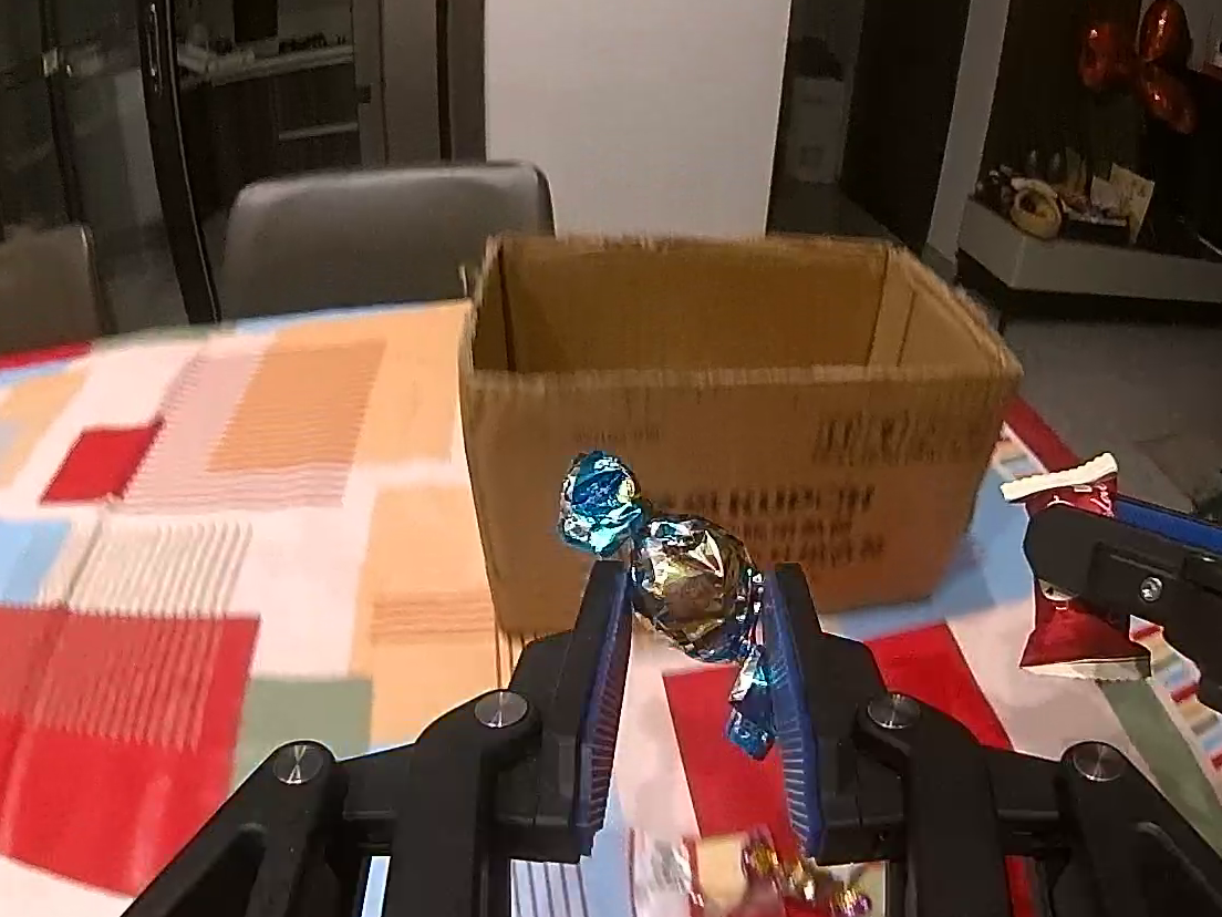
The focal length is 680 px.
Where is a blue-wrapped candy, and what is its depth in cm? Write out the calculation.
Pixel: (694, 579)
Endpoints: (648, 625), (744, 545)
Span in the image = √((744 − 648)² + (625 − 545)²) = 125 px
Actual span ≈ 2.3 cm
Depth = focal length × actual span ÷ span in the image = 680 × 2.3 ÷ 125 = 12.5 cm
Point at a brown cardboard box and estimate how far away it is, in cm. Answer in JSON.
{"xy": [811, 394], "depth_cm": 25.2}
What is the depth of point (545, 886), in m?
0.22
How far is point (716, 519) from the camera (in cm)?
28.4
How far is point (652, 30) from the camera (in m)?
1.16
